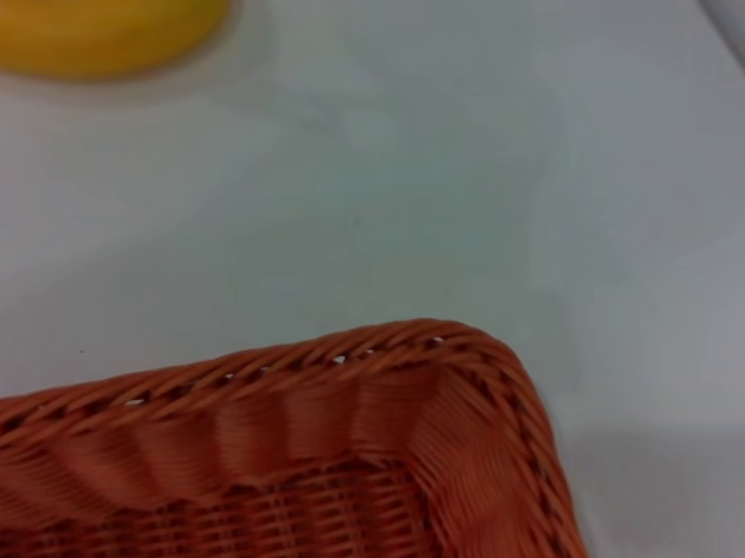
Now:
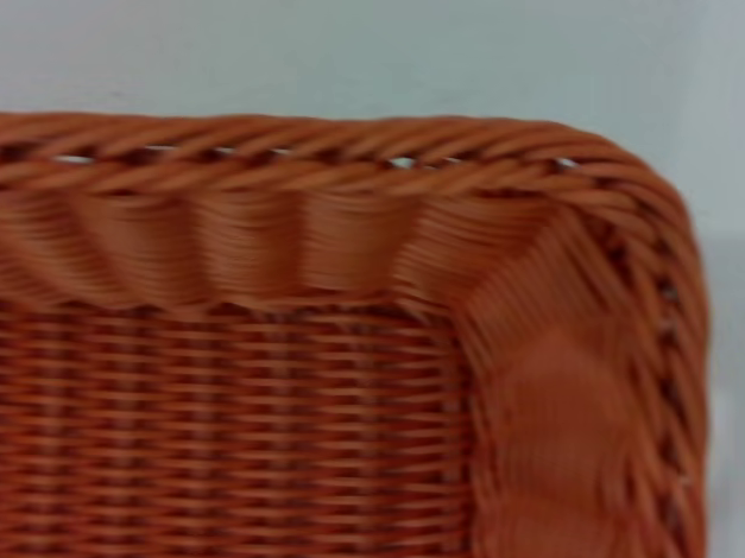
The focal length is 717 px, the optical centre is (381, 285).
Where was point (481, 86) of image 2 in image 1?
[356, 303]
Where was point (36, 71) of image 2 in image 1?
[19, 333]
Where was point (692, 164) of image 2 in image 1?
[518, 341]
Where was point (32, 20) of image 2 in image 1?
[16, 296]
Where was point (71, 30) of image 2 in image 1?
[46, 300]
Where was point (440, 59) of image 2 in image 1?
[323, 288]
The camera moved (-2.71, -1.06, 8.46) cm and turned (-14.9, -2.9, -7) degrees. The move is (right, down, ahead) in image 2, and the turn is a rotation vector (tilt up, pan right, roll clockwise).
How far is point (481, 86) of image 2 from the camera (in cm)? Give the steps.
In image 1: (356, 303)
Lens distortion: small
With the camera's turn undone = (356, 303) rotated by (14.9, 2.9, 7) degrees = (402, 113)
Shift in x = 402 - 481 = -79 px
Pixels from centre = 402 - 381 = 21 px
Depth = (focal length · move right - pixels from centre · move ahead) / shift = (717 · (-2.71) - 21 · 8.46) / (-79) = (-1943.07 - 177.66) / (-79) = -2120.73 / (-79) = 26.8 cm
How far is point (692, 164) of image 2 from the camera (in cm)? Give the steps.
In image 1: (518, 341)
Lens distortion: small
With the camera's turn undone = (518, 341) rotated by (14.9, 2.9, 7) degrees = (561, 172)
Shift in x = 561 - 692 = -131 px
Pixels from centre = 561 - 381 = 180 px
Depth = (focal length · move right - pixels from centre · move ahead) / shift = (717 · (-2.71) - 180 · 8.46) / (-131) = (-1943.07 - 1522.8) / (-131) = -3465.87 / (-131) = 26.5 cm
